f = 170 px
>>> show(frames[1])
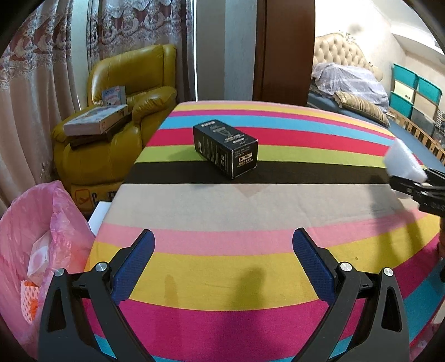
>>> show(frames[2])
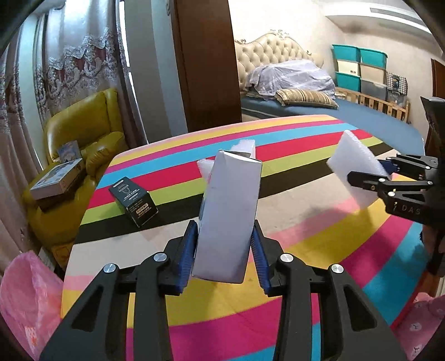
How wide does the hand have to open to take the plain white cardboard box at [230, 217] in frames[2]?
roughly 3.6 cm
